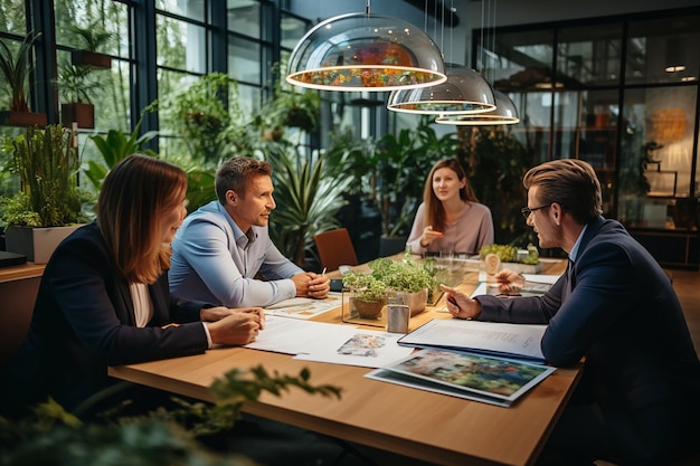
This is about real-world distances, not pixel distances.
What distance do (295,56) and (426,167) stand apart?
5.92 meters

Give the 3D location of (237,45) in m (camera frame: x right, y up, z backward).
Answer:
(-1.48, 2.47, -8.06)

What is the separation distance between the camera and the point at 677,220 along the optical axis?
27.1ft

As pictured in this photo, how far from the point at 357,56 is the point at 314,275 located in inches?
45.8

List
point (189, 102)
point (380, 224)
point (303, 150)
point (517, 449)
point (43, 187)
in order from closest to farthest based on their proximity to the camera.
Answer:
1. point (517, 449)
2. point (43, 187)
3. point (189, 102)
4. point (380, 224)
5. point (303, 150)

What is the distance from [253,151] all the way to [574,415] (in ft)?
17.8

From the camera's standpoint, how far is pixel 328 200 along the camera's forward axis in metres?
6.27

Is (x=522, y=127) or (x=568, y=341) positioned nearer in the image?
(x=568, y=341)

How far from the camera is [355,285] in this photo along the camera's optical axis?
2.22 m

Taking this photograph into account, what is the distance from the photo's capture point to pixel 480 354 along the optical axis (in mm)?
1791

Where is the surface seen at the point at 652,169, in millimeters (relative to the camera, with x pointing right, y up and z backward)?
(4126, 869, -8375)

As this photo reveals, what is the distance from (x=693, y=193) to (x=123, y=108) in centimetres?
723

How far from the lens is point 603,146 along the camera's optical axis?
8.50 m

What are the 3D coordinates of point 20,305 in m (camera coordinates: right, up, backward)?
(-1.30, -0.29, -2.42)

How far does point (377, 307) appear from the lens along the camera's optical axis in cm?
221

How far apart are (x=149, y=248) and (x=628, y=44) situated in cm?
810

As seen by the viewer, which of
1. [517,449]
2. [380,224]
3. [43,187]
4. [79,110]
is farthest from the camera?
[380,224]

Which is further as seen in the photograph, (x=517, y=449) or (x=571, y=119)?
(x=571, y=119)

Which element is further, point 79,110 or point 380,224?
point 380,224

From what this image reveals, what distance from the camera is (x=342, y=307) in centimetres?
223

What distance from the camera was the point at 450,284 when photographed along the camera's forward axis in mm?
2904

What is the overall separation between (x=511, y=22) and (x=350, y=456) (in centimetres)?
742

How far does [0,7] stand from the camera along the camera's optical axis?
506 cm
